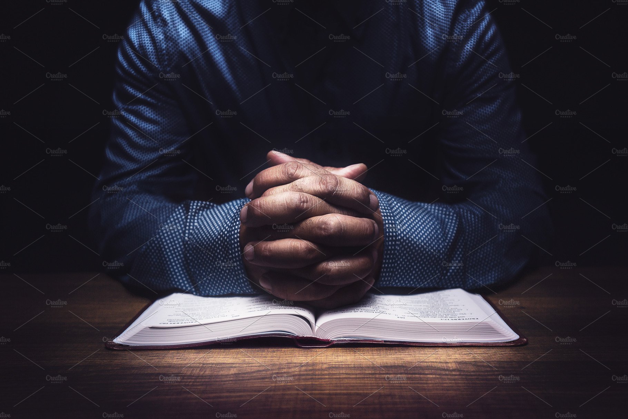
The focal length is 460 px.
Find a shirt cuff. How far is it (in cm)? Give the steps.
Position in the image: (387, 241)
Edges: (386, 193), (390, 285)
Span in pixels = sqrt((390 - 386)^2 + (285 - 193)^2) = 92 px
Actual span ≈ 7.7 cm
Depth = focal length * actual span / span in pixels = 460 * 7.7 / 92 = 38.5 cm
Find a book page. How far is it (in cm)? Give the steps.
Position in the image: (218, 310)
Edges: (146, 320), (310, 311)
Span in pixels = sqrt((310 - 146)^2 + (320 - 311)^2) = 164 px
Actual span ≈ 11.9 cm
Depth = focal length * actual span / span in pixels = 460 * 11.9 / 164 = 33.4 cm
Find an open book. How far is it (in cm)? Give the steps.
Position in the image: (320, 326)
Edges: (107, 345), (521, 336)
Span in pixels = sqrt((521 - 107)^2 + (345 - 336)^2) = 414 px
Actual span ≈ 27.9 cm
Depth = focal length * actual span / span in pixels = 460 * 27.9 / 414 = 31.0 cm
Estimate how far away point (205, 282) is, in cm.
37.9
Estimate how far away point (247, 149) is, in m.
0.54
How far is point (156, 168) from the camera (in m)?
0.47
